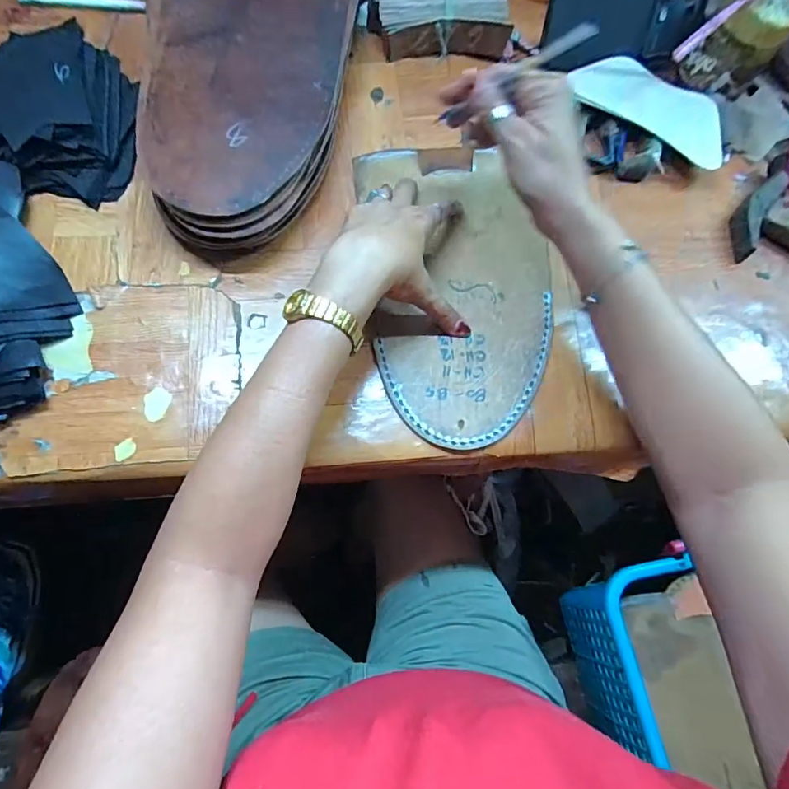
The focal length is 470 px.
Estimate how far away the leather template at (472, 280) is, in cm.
42.0
